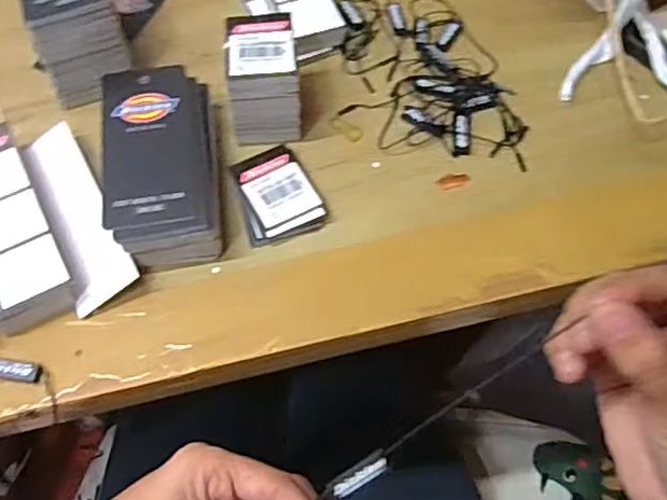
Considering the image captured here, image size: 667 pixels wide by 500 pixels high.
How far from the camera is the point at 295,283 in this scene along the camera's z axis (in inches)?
13.43

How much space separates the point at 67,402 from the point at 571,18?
39.3 cm

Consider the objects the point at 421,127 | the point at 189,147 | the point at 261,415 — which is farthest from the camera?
the point at 261,415

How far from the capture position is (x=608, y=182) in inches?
14.88

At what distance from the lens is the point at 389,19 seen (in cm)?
43.7

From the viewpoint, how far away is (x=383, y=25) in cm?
43.5

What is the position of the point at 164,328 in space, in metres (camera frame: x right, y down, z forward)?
(-0.087, 0.040, 0.327)

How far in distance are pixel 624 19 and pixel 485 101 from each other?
9.6cm

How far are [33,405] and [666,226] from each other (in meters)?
0.345

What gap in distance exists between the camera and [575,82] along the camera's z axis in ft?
1.337

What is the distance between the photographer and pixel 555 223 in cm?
36.4

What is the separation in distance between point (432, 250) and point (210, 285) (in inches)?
4.80

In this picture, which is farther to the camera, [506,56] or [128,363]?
[506,56]

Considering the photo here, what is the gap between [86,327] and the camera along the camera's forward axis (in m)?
0.326

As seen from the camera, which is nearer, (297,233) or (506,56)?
(297,233)

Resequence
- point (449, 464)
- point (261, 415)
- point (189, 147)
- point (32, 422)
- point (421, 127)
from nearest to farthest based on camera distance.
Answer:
point (32, 422) → point (189, 147) → point (421, 127) → point (449, 464) → point (261, 415)

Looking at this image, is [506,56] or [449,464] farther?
[449,464]

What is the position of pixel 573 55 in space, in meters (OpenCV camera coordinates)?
(0.151, -0.122, 0.420)

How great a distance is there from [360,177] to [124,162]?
0.434ft

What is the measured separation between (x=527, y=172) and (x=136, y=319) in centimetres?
23.4

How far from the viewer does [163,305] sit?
0.333m

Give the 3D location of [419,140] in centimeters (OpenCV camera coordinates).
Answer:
(5.1, -6.5, 38.9)

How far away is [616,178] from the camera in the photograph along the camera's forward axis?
1.245 feet
